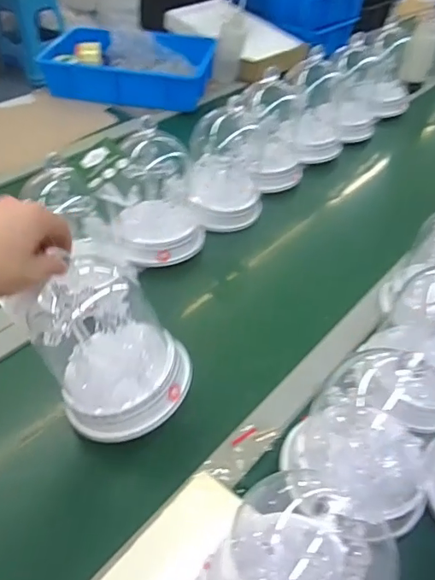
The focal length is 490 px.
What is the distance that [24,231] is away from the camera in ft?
1.25

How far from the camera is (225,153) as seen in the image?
2.740 ft

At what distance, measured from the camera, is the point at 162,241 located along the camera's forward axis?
2.586 feet

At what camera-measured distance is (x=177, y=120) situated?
1.30m

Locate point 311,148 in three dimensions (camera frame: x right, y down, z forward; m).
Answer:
(0.196, -0.294, 1.043)

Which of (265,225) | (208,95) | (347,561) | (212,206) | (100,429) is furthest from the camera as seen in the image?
(208,95)

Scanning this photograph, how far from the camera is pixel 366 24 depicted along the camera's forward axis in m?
1.78

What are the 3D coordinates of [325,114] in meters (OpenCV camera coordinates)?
(0.240, -0.389, 1.122)

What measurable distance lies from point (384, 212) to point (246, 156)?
0.92 m

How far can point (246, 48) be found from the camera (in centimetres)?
136.0

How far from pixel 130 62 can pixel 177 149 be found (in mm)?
728

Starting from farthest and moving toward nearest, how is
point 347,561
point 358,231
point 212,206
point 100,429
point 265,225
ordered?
point 358,231 → point 265,225 → point 212,206 → point 100,429 → point 347,561

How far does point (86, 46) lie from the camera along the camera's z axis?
1.30 metres

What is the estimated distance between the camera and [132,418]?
20.54 inches

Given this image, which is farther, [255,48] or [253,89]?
[255,48]

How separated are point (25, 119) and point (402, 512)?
3.951ft

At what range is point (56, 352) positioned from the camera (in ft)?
1.82

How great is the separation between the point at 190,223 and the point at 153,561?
522 millimetres

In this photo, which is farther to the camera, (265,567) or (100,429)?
(100,429)

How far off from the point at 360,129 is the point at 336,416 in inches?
33.23

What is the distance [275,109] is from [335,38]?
0.85 m

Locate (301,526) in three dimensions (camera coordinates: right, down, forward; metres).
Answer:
(0.076, 0.215, 0.430)

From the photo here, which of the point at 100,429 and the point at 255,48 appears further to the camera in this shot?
the point at 255,48
